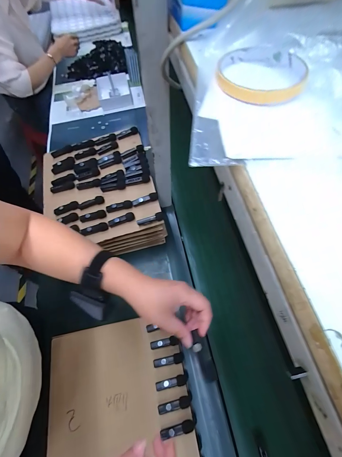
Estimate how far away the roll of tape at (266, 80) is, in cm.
20.8
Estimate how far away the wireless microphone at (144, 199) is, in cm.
54.3
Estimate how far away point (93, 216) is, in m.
0.530
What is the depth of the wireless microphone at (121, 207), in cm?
54.2
